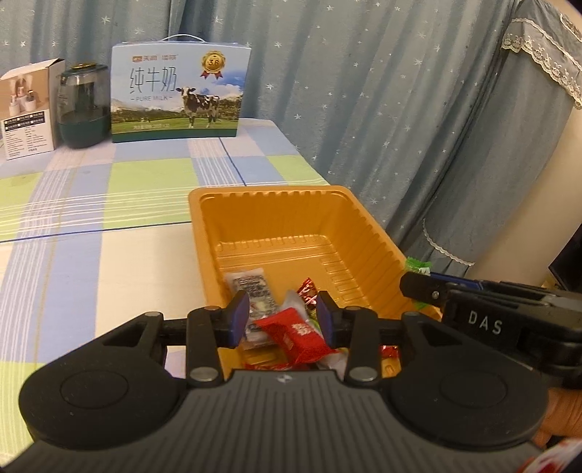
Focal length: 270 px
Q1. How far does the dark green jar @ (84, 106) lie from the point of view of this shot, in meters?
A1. 0.383 meters.

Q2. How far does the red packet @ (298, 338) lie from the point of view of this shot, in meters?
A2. 0.204 meters.

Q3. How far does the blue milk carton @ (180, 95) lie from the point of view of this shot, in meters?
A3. 0.461 meters.

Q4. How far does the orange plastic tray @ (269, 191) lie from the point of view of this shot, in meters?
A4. 0.326 meters.

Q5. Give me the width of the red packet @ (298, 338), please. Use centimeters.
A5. 3.1 centimeters.

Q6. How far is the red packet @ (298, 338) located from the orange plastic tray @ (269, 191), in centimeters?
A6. 18.3 centimeters.

